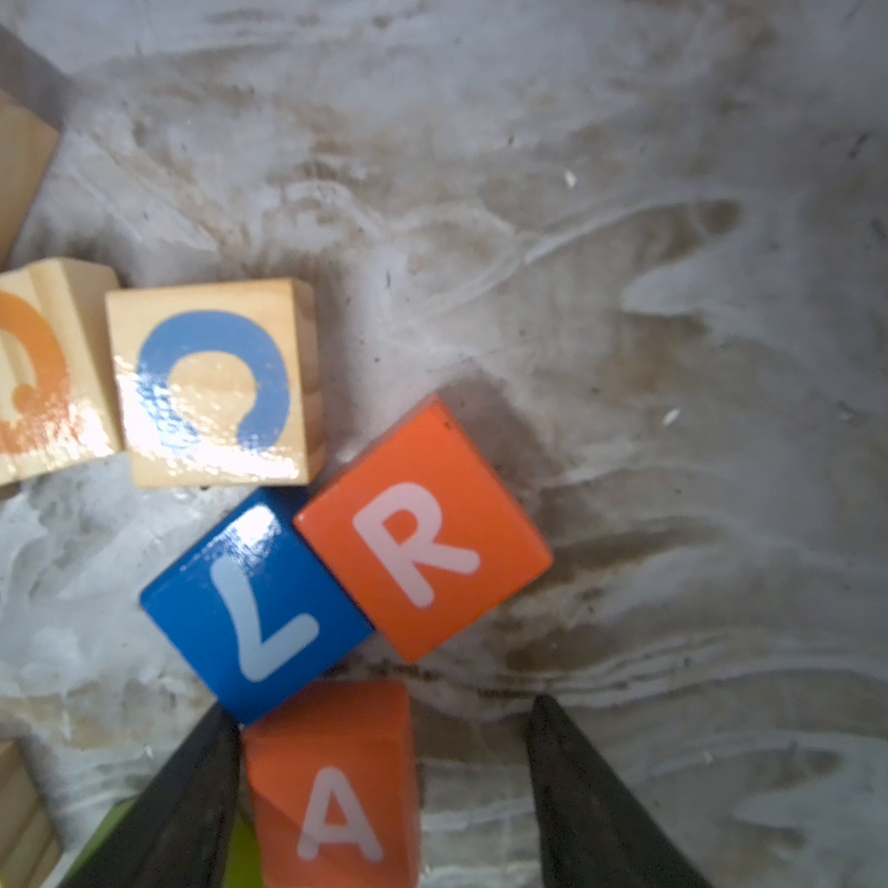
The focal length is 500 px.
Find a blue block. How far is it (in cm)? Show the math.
Pixel: (254, 612)
Opposite edges: (209, 532), (323, 672)
Apparent span = √((323 - 209)² + (672 - 532)²) = 181 px
Physical span ≈ 2.9 cm
Depth = focal length × physical span / apparent span = 500 × 2.9 / 181 = 8.0 cm
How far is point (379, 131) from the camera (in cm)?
8.1
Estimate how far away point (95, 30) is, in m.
0.083
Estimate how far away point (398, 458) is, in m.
0.075
